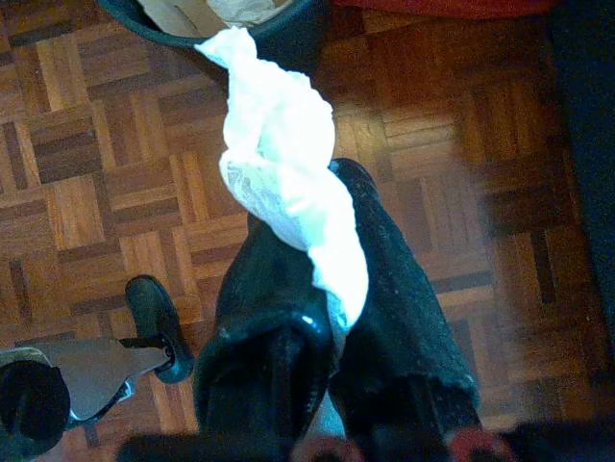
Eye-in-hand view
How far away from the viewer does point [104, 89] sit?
65.8 cm.
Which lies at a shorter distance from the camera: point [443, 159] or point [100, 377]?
The closer one is point [100, 377].
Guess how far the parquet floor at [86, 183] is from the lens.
About 67.5 cm from the camera.
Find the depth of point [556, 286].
61.7 cm from the camera.
